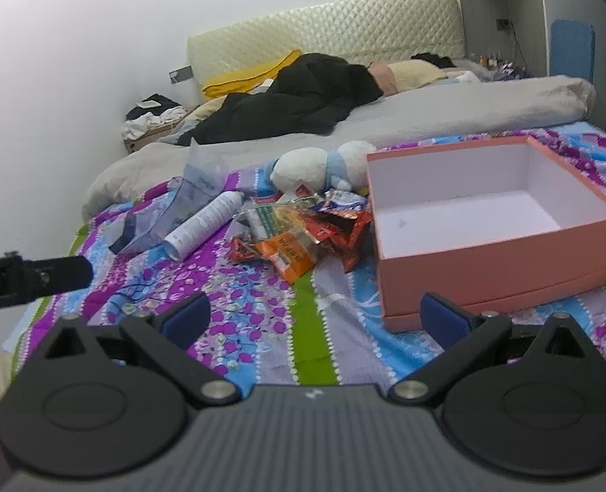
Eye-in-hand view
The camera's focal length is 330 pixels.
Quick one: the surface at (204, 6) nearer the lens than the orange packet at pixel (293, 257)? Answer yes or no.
no
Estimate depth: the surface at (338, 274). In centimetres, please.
51.0 cm
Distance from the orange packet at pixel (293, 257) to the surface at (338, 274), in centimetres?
7.6 cm
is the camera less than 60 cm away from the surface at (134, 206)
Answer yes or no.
no
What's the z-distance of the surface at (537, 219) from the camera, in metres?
0.480 m
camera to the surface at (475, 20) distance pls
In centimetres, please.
161.9 cm
